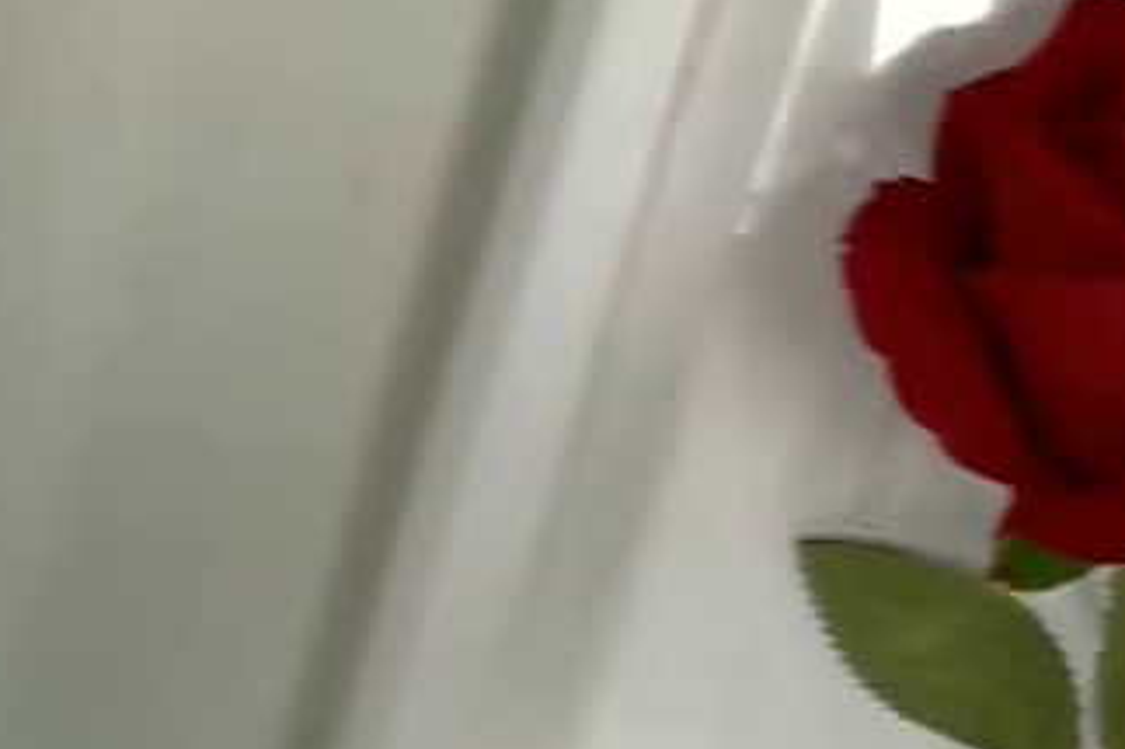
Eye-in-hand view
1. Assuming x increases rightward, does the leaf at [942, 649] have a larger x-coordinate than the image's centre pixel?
Yes
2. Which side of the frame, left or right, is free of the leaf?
Left
